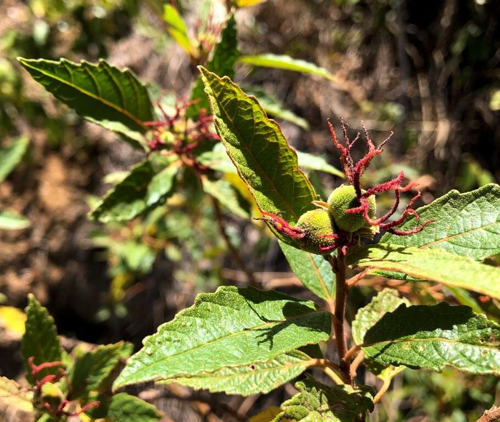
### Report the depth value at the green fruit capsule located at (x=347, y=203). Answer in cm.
approximately 10.6 centimetres

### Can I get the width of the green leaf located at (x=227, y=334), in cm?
approximately 1.4 centimetres

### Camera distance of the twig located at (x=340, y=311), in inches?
approximately 4.9 inches

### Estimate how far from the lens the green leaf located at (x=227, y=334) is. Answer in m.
approximately 0.116 metres

